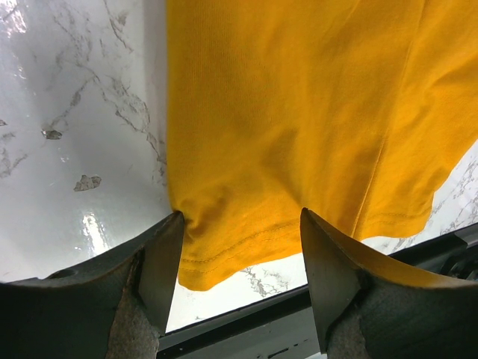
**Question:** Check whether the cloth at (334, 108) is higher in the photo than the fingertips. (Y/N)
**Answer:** Y

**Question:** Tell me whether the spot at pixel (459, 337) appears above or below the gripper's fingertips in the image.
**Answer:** Below

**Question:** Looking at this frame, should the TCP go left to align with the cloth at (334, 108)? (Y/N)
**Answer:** N

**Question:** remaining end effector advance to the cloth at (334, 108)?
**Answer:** Roughly 1.6 inches

